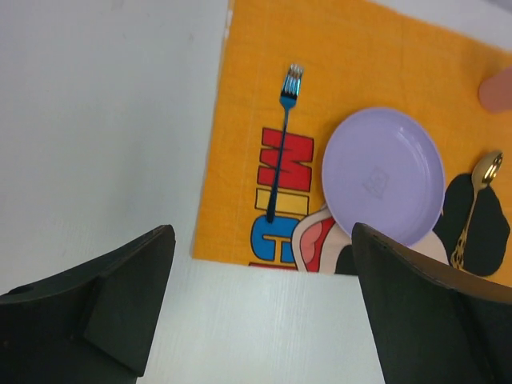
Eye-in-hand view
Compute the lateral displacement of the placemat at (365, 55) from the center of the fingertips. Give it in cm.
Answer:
right by 15.4 cm
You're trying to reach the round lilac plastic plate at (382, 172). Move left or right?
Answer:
right
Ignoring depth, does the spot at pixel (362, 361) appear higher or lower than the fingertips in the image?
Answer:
lower
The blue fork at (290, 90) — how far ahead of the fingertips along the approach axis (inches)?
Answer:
11.8 in
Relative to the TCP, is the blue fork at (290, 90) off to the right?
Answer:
yes
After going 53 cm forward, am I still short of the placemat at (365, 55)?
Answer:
no
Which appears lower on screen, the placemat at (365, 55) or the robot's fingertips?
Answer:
the robot's fingertips
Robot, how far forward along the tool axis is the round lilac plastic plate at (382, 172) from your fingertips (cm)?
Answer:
23.4 cm
